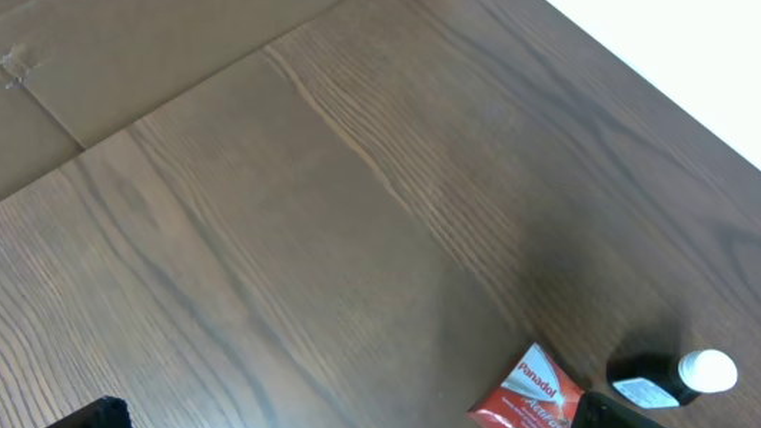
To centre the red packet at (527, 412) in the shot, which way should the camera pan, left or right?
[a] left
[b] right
[b] right
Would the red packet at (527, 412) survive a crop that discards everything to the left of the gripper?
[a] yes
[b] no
[a] yes
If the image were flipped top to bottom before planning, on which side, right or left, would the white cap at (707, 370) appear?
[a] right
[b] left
[a] right
